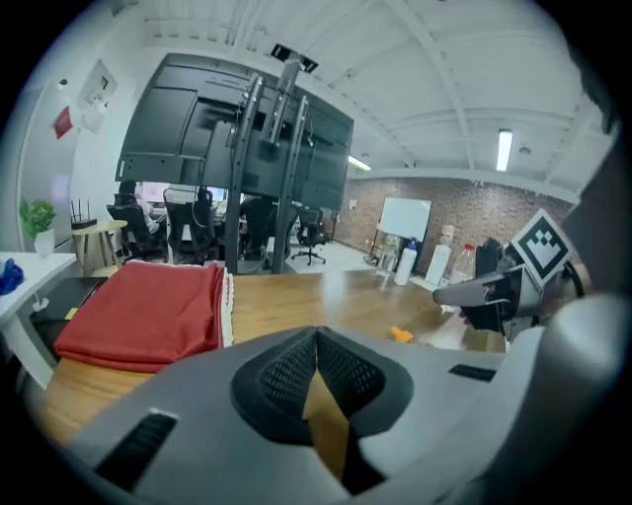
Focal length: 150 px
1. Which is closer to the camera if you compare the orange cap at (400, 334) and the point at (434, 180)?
the orange cap at (400, 334)
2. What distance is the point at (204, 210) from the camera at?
about 1.40 metres
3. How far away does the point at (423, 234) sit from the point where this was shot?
about 2.96 metres
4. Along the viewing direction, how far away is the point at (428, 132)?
about 2.10 metres
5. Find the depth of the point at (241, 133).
about 0.46 metres
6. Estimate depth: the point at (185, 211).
about 1.25 metres
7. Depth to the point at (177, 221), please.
about 1.27 metres
